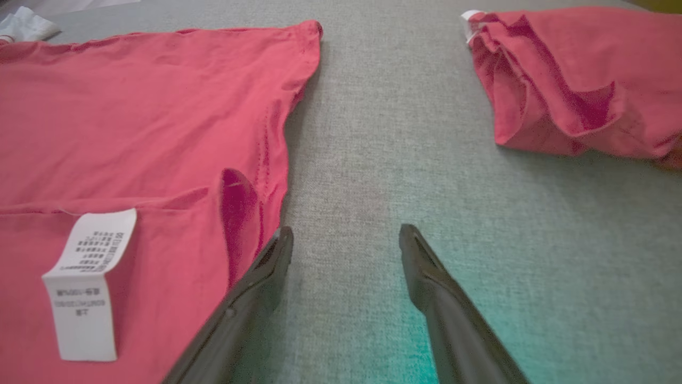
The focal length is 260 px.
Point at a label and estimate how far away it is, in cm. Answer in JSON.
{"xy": [85, 282], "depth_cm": 9.5}
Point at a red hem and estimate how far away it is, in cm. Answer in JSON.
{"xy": [160, 204], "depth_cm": 11.7}
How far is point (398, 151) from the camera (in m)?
0.134
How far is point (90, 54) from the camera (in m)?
0.187
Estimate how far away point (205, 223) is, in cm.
11.3
